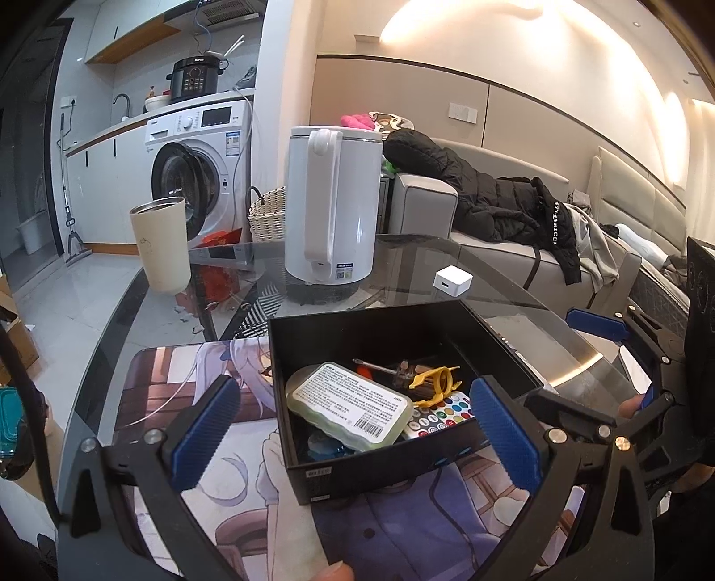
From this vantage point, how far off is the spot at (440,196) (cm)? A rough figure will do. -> 82cm
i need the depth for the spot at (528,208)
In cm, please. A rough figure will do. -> 101cm
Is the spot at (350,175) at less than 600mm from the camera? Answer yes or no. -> Yes
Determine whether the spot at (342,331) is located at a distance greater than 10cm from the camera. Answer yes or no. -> Yes
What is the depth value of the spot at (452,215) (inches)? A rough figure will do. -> 34in
